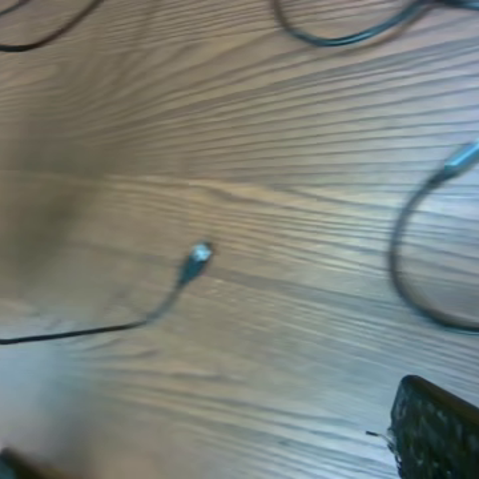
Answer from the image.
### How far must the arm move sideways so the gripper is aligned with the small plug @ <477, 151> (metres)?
0.178 metres right.

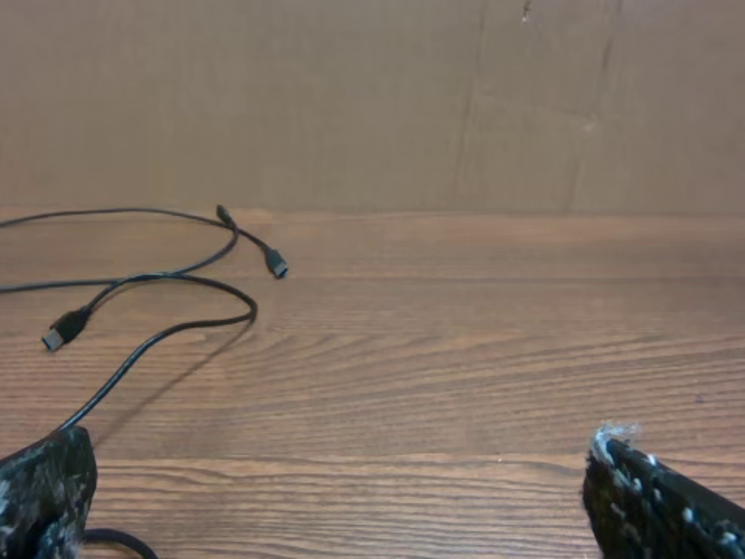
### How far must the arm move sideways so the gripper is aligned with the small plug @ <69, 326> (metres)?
0.214 metres left.

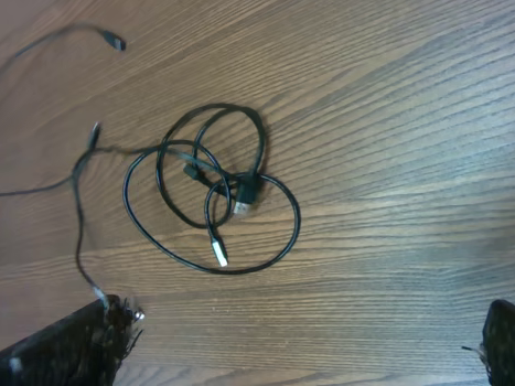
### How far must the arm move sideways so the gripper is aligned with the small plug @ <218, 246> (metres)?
0.108 metres left.

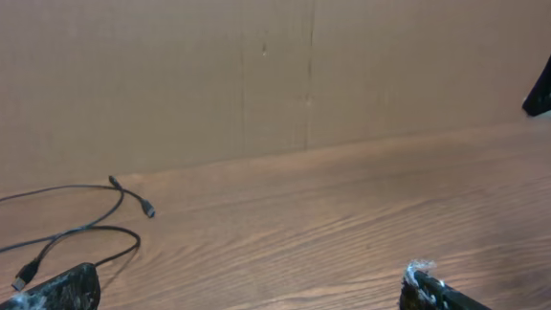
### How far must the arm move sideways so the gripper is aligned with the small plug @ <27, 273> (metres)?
0.300 metres left.

